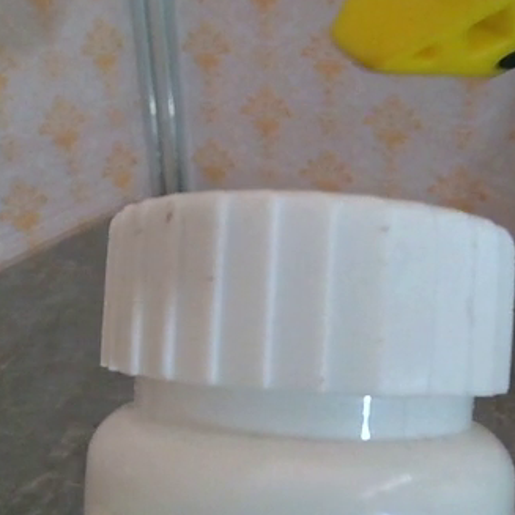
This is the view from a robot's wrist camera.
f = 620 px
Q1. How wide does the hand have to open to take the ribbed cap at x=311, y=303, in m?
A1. Something like 0.017 m.

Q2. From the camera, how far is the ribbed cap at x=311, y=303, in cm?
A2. Approximately 5.2 cm.

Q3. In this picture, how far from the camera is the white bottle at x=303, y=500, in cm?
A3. Roughly 5.2 cm.

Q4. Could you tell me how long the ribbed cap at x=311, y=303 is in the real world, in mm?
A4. Probably 42 mm.

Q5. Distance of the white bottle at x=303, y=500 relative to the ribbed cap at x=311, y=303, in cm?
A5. Estimated: 1.6 cm.

